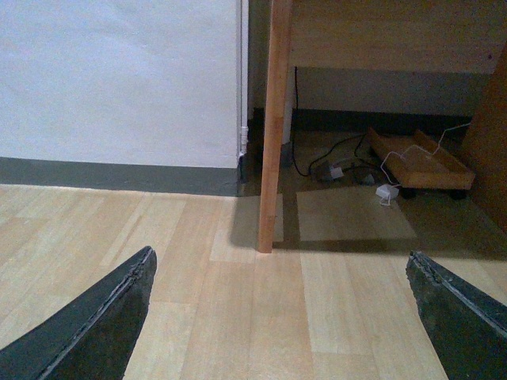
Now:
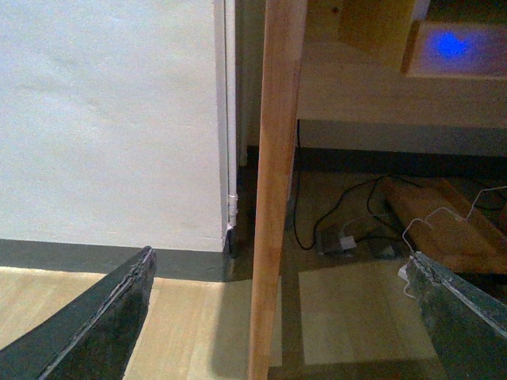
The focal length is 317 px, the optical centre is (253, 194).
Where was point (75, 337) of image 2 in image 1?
on the gripper
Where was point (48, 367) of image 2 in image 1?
on the gripper
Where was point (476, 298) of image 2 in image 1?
on the gripper
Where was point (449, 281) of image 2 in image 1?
on the gripper
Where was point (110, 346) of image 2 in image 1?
on the gripper
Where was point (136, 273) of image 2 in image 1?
on the gripper
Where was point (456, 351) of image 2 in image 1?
on the gripper
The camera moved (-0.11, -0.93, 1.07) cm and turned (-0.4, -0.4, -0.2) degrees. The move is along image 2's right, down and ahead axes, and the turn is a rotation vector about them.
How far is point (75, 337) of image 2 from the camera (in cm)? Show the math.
Same point in image 1: it moves with the camera, so can't triangulate
Depth by eye ≈ 6.4 cm
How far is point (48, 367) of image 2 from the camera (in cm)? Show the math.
Same point in image 1: it moves with the camera, so can't triangulate
Depth by eye ≈ 5.8 cm
